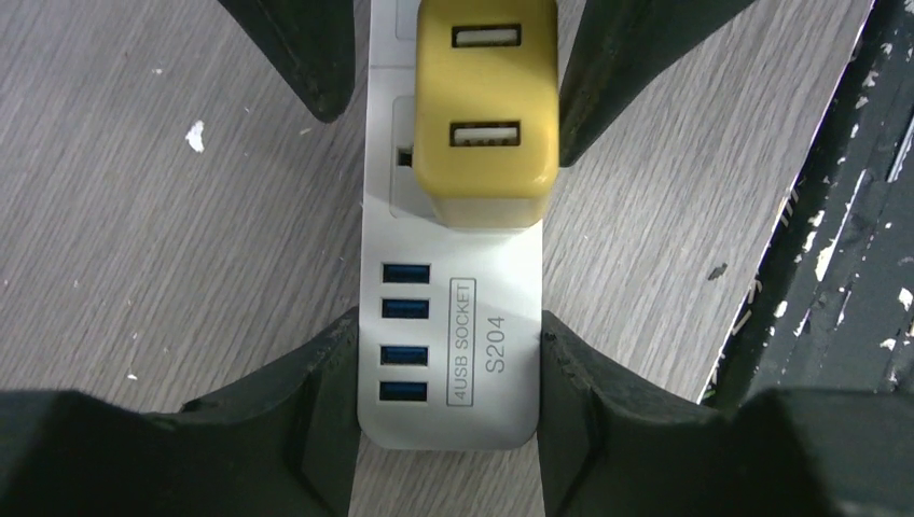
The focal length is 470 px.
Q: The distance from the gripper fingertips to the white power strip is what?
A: 1 inch
